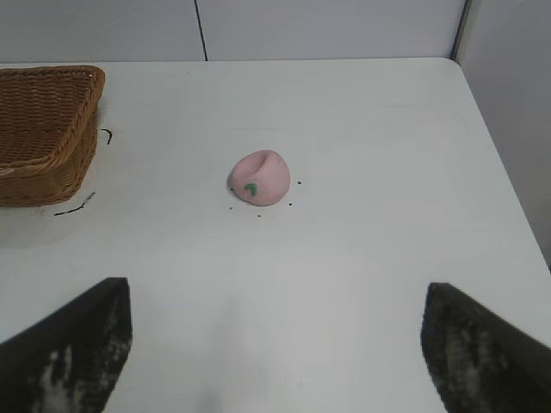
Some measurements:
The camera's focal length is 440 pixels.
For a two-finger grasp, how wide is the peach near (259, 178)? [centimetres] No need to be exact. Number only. 6
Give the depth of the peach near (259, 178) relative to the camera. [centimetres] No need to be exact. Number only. 46
